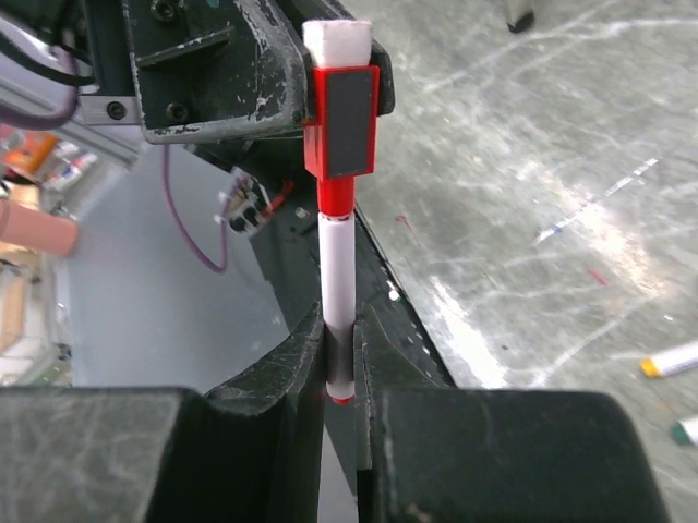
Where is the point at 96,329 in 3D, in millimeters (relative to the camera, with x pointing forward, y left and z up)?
(627, 385, -103)

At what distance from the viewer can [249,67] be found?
0.099 metres

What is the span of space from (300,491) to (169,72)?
12.4 centimetres

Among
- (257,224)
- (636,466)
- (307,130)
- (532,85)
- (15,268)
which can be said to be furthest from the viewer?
(15,268)

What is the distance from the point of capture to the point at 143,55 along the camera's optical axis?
0.128 meters

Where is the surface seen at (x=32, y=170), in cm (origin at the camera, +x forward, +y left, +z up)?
(88.8, 68.2, 18.7)

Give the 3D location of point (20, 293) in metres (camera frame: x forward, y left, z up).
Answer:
(1.858, 1.481, -0.149)

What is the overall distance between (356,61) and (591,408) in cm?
7.5

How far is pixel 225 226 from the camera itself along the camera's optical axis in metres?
0.529

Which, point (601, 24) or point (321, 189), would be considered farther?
point (601, 24)

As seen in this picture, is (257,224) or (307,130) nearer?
(307,130)

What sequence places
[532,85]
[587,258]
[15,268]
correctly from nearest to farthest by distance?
1. [587,258]
2. [532,85]
3. [15,268]

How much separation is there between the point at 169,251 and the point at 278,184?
0.686 feet

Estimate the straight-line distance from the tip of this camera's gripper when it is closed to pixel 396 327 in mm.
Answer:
230

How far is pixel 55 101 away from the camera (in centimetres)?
60.1

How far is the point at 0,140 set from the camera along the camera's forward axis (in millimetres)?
1027

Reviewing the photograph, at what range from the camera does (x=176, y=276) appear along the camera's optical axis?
1.825ft

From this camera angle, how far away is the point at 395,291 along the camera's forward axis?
383 millimetres

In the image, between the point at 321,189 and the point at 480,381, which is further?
the point at 480,381

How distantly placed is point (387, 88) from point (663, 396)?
28.0 centimetres

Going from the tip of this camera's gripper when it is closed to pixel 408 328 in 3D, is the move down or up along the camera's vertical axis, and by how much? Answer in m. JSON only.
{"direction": "down", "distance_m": 0.040}

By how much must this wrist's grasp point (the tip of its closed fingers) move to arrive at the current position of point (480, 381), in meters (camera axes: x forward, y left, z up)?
(0.175, -0.098, -0.074)

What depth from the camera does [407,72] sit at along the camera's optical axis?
447 mm

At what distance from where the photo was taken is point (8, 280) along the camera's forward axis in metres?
1.941

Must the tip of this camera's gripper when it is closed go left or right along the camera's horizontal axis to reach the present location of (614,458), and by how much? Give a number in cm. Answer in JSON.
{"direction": "right", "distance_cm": 2.4}

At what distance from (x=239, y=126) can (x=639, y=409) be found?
0.960 ft

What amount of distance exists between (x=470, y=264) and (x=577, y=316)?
0.293 ft
